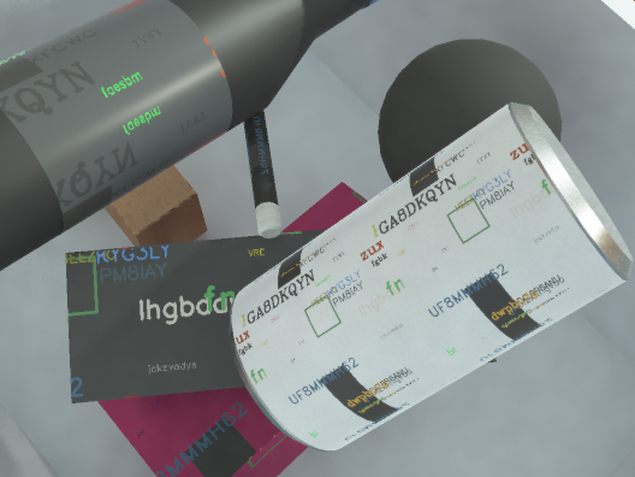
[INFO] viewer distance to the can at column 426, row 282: 23.6 centimetres
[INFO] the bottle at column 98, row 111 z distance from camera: 27.3 centimetres
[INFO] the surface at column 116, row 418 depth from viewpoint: 41.5 centimetres
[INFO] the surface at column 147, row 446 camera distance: 40.2 centimetres
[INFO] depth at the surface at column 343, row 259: 25.1 centimetres
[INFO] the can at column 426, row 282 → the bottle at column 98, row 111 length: 12.3 centimetres
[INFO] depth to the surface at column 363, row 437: 45.5 centimetres
